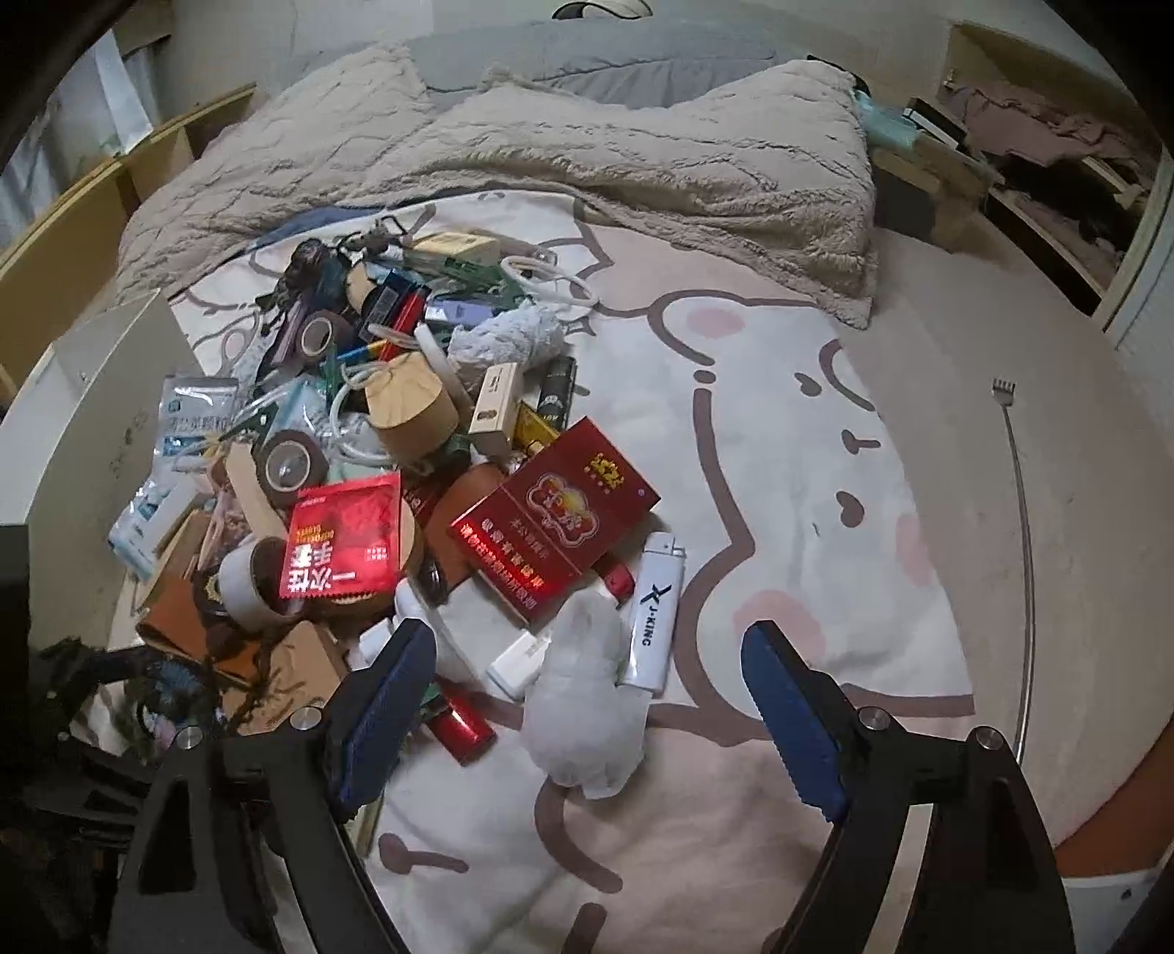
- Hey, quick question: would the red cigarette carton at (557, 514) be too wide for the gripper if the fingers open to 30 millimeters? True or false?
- True.
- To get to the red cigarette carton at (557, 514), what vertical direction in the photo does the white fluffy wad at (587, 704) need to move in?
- Up.
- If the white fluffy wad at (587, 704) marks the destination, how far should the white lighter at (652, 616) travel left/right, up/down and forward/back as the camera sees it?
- 28 millimeters left, 21 millimeters down, 44 millimeters back.
